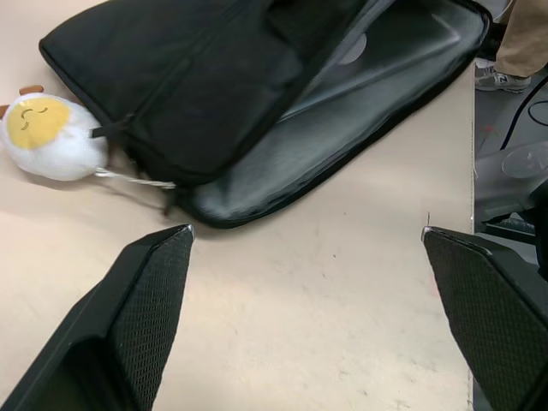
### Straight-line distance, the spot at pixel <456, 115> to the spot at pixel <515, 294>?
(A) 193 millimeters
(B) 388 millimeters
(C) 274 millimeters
C

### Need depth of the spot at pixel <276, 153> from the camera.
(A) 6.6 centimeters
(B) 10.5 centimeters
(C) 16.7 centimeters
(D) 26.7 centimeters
D

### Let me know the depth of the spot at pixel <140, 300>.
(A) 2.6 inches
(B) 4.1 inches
A

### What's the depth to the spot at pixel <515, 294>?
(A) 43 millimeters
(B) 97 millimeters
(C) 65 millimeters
C

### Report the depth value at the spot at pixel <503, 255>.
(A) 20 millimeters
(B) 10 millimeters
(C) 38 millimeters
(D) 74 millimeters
D

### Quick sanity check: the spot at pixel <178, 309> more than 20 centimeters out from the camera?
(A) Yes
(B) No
B

